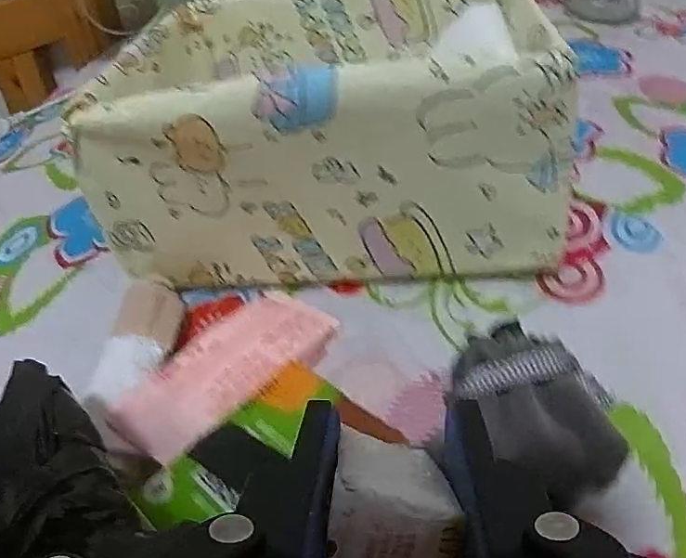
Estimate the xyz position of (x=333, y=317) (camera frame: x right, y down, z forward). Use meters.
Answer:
(-0.004, 0.016, 0.237)

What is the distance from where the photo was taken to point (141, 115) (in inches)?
7.47

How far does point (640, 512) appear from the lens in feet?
0.491

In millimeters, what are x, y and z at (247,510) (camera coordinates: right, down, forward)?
(-16, 37, 86)

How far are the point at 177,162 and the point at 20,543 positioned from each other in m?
0.142

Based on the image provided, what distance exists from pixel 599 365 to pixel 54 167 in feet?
1.278

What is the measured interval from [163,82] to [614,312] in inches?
9.57

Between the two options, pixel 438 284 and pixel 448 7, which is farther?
pixel 448 7

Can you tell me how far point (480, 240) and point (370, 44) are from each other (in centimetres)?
15.7

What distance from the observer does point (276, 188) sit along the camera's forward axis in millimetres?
209

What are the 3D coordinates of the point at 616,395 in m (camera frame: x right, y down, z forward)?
(0.097, 0.042, 0.184)

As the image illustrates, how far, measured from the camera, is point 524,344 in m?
0.165

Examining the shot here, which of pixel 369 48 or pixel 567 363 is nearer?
pixel 567 363

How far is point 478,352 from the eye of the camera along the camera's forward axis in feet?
0.548

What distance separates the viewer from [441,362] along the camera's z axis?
210 millimetres

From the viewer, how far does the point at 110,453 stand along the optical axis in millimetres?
181

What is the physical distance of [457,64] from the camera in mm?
174

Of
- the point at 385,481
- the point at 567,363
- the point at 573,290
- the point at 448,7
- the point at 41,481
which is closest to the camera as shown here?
the point at 385,481

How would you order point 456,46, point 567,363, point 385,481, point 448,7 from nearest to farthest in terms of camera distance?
1. point 385,481
2. point 567,363
3. point 456,46
4. point 448,7

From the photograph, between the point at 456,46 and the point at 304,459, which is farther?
the point at 456,46

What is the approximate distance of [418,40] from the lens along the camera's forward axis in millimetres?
306

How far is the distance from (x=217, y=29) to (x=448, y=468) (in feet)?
0.969

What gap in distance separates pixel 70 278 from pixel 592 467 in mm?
268
